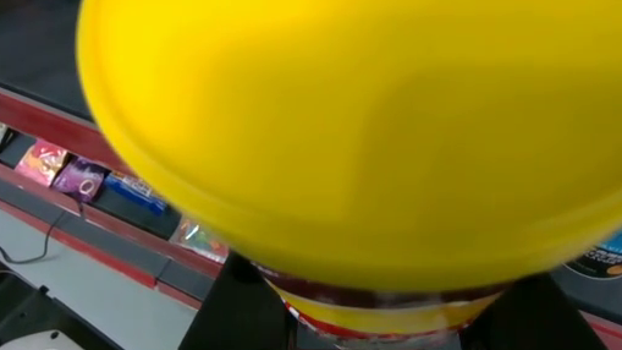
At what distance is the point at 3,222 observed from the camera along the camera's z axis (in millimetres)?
1453

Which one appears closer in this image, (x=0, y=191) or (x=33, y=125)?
(x=33, y=125)

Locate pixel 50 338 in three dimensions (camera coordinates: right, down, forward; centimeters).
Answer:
(-26.7, 16.8, 43.4)

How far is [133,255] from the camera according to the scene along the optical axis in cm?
123.4

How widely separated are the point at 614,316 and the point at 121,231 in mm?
846

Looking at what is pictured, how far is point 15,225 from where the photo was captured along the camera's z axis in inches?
56.58

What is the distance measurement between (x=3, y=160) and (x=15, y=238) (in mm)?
606

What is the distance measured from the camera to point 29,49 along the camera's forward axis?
48.8cm

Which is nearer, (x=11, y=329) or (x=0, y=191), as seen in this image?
(x=11, y=329)

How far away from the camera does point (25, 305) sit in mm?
469

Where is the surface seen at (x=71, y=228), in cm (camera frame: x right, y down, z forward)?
(-73.8, 16.5, 130.1)

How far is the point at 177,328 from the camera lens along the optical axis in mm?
1192

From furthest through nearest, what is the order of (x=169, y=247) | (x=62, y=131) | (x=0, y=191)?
(x=0, y=191) → (x=169, y=247) → (x=62, y=131)

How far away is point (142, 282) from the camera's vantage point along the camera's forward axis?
123.8 cm

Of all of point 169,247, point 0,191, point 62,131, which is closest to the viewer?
point 62,131

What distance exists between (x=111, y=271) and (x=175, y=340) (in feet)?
1.040

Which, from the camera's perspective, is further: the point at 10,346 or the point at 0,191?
the point at 0,191

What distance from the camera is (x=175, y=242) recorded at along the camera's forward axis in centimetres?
78.7

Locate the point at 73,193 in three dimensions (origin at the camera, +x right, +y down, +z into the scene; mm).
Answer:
(-492, 40, 877)

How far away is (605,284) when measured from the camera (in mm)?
261

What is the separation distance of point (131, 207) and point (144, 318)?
53.6 centimetres

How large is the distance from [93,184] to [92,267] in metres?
0.572

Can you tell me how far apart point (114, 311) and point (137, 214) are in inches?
23.02
